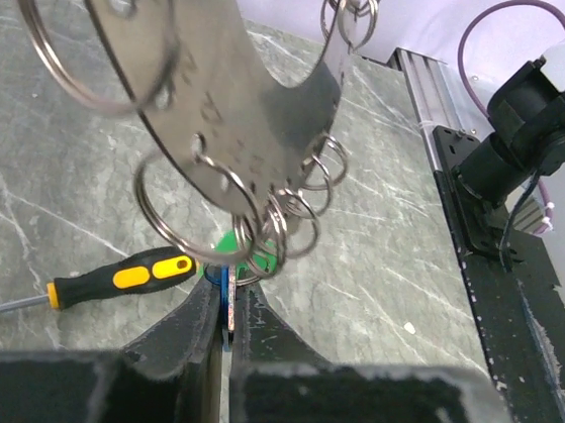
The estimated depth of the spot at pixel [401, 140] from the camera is 0.554 m.
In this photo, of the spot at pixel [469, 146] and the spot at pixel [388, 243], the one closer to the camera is the spot at pixel [388, 243].
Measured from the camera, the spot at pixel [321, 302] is 0.362 m away.
